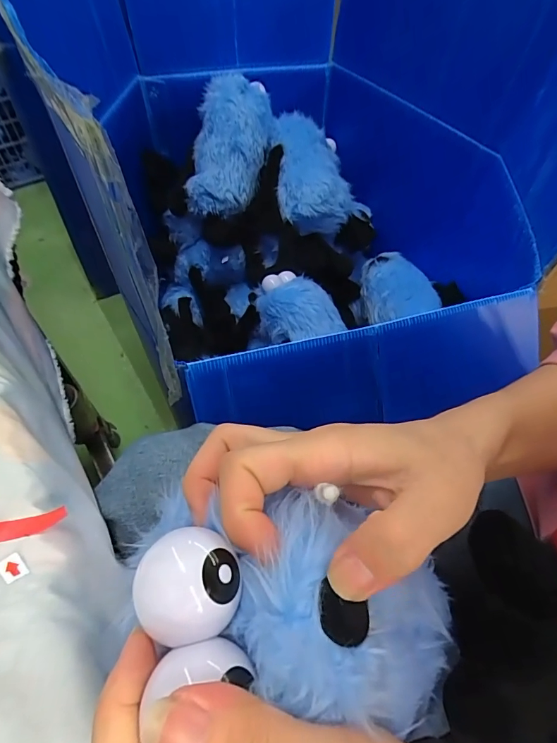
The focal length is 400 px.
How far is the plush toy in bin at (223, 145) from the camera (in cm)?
75.0
